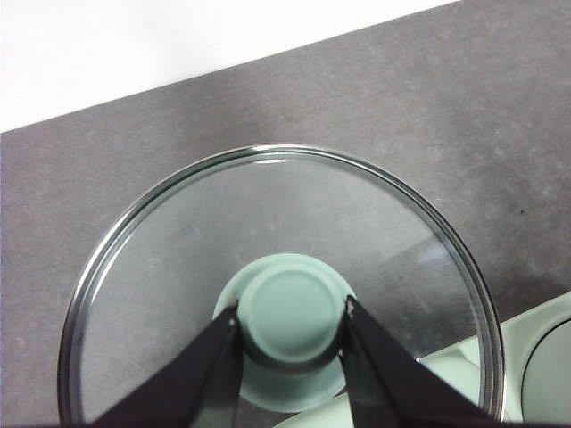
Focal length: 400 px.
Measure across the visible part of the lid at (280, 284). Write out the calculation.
Physical size: about 15.3 cm
Opposite edges: (75, 294), (480, 275)
Size in the image = sqrt((480 - 75)^2 + (294 - 275)^2) = 405 px
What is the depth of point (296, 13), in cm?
46.9
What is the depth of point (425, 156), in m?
0.44
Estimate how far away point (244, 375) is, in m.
0.11
